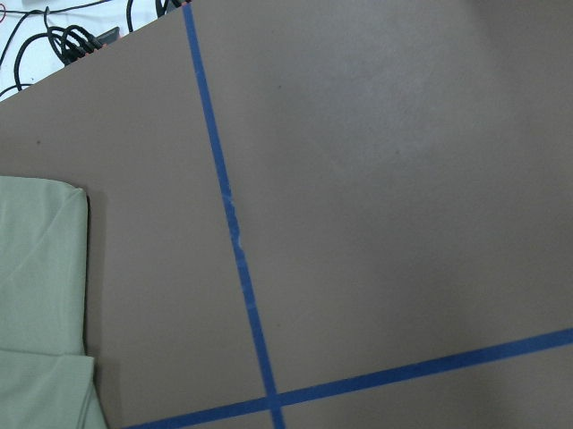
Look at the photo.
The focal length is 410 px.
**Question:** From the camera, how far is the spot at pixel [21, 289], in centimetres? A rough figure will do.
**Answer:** 44cm

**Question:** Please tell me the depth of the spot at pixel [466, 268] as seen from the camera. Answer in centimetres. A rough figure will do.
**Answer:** 31cm

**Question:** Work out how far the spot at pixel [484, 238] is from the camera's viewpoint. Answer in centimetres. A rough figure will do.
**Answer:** 31cm

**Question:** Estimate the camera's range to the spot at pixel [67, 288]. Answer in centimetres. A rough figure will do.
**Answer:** 42cm

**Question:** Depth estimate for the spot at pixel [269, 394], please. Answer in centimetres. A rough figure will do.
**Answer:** 34cm

